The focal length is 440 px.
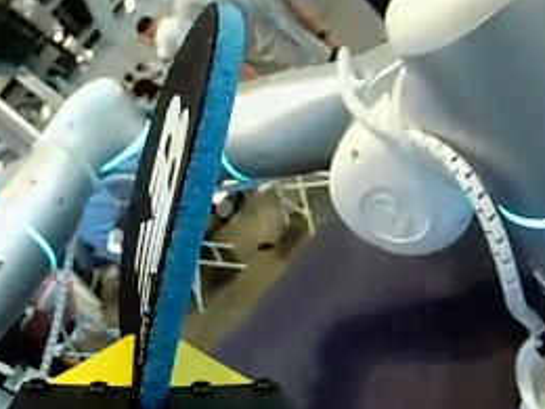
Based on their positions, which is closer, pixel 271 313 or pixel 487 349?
pixel 487 349

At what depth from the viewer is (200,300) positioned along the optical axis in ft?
10.132

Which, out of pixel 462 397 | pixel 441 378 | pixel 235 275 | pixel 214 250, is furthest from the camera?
pixel 214 250

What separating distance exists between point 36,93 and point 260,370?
23.455ft

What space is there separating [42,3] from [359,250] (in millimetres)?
7354

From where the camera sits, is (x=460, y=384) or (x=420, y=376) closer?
(x=460, y=384)

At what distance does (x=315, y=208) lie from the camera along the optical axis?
2.736 metres

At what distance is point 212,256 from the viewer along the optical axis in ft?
10.291

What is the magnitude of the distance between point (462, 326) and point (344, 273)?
313 mm

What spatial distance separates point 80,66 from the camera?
6553 millimetres

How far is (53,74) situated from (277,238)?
18.737 ft

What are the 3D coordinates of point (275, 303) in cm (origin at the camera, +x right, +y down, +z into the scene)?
(1.2, 21.4, 95.4)

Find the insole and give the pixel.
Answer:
(164, 185)

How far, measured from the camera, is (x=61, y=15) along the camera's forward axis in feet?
20.762

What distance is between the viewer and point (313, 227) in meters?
2.613

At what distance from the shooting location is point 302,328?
829 mm

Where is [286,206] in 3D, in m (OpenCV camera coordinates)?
(0.091, 0.014, 2.925)

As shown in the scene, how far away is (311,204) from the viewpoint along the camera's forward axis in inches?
111.11
